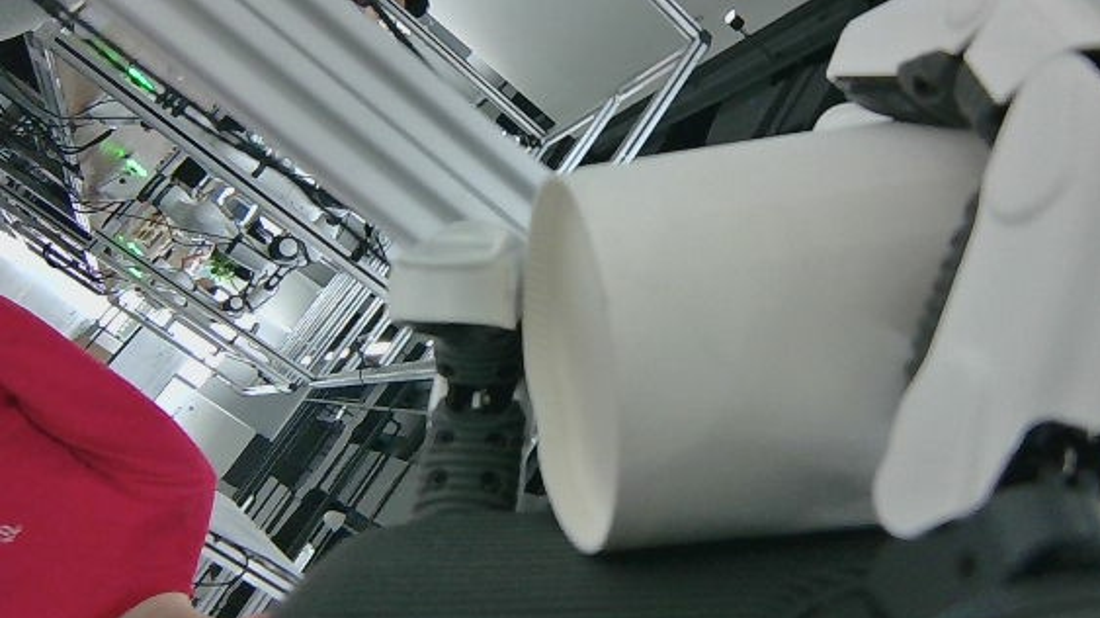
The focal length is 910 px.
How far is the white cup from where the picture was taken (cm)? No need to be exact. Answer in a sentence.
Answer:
The z-distance from the camera to the white cup is 11 cm.
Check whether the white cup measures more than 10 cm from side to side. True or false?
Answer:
False.
